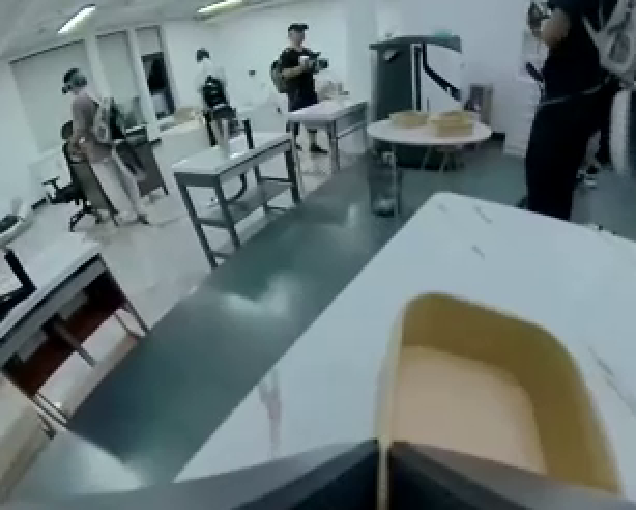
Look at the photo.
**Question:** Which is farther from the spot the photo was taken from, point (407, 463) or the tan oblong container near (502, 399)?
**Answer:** The tan oblong container near (502, 399).

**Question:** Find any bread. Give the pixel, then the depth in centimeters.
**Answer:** No bread in this image.

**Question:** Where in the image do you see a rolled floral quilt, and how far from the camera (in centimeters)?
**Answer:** Not in this picture.

